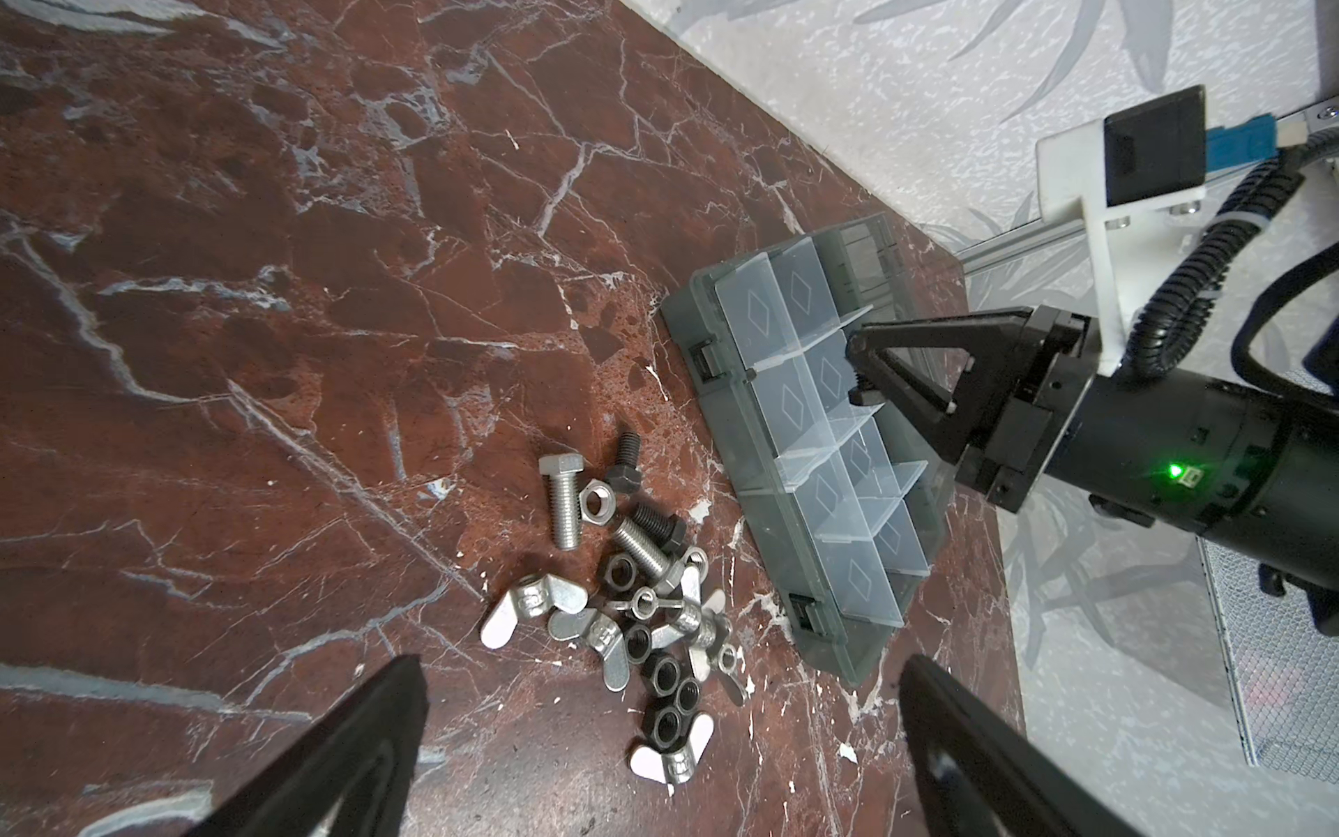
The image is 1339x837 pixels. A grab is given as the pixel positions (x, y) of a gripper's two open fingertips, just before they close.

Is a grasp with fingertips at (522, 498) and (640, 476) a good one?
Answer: No

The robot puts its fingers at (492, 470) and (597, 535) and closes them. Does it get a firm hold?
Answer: No

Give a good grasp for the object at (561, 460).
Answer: [[552, 431], [587, 566]]

